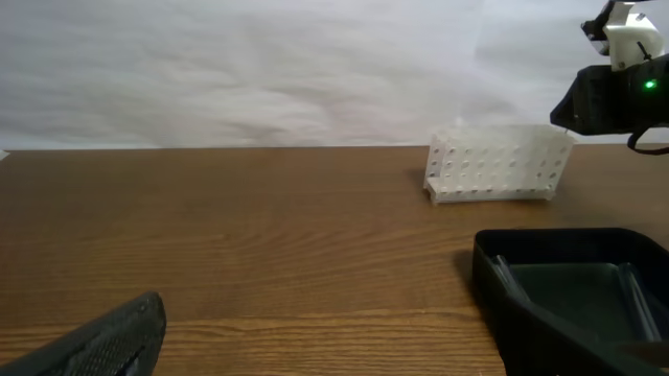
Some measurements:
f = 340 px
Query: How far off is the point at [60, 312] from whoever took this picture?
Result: Roughly 11.9 inches.
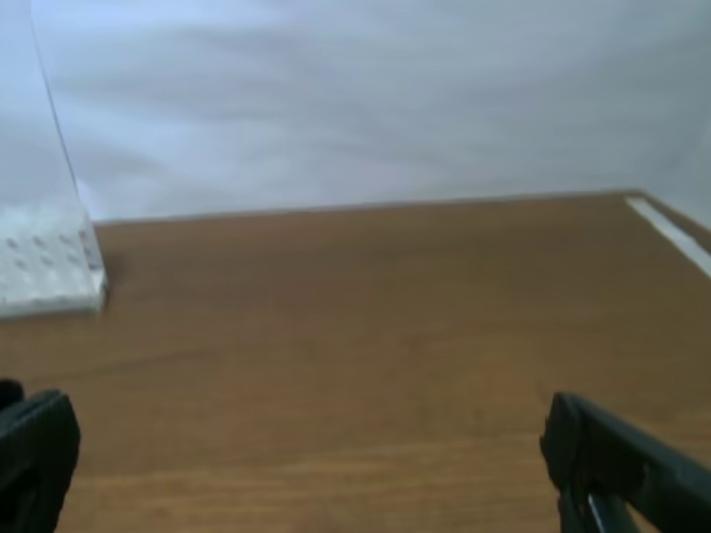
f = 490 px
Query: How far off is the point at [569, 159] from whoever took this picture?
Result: Roughly 26.8 inches.
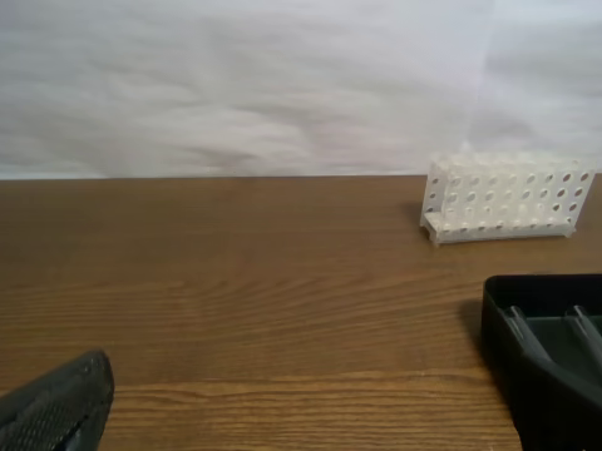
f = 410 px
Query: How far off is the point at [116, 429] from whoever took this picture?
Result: Roughly 10.6 inches.
